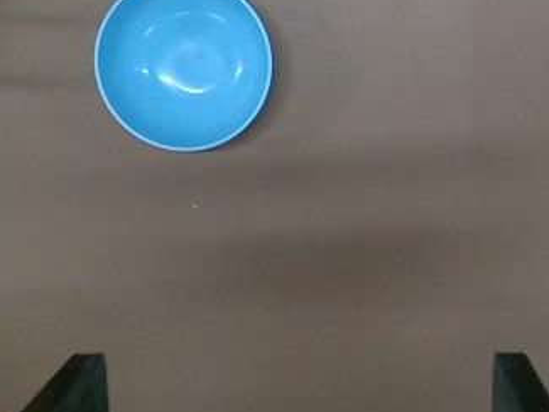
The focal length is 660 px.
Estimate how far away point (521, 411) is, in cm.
12.4
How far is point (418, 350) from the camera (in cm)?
57.8
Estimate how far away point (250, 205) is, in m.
0.559
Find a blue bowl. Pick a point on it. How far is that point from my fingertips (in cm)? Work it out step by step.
Where the fingertips would meet: pixel (302, 367), depth: about 16.4 cm
Blue bowl: pixel (183, 63), depth: about 52.9 cm
Ahead = object depth - fingertip depth = 52.9 - 16.4 = 36.5 cm
Right of the fingertips: about -11.9 cm
Down from the fingertips: about -10.9 cm
Straight-line distance = sqrt(ahead^2 + right^2 + down^2) = sqrt(36.5^2 + (-11.9)^2 + (-10.9)^2) = 39.9 cm
